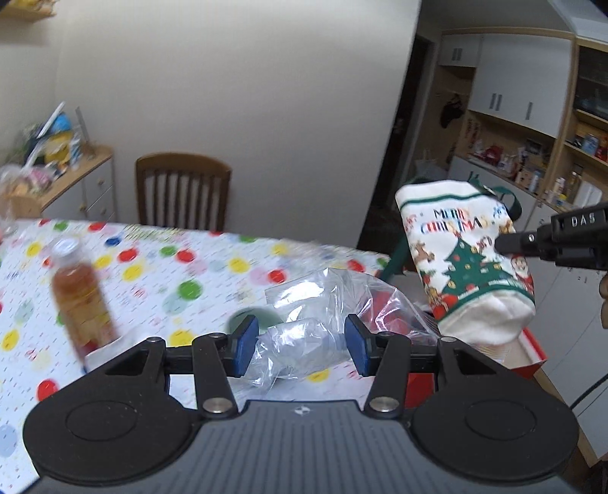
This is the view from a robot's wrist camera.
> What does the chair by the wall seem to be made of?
It seems to be made of wood.
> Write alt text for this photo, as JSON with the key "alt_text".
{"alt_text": "A black gripper reaches over a table with a colorful spotted cloth, while another gripper at the right holds a Christmas-themed bag."}
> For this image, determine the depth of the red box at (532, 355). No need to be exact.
13 in
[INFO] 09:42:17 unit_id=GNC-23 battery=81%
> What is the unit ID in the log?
The unit ID is GNC-23.
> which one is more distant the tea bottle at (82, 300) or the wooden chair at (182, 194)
The wooden chair
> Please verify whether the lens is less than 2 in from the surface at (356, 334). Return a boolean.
False
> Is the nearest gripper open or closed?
The nearest gripper is open, with a wide gap between its fingers.
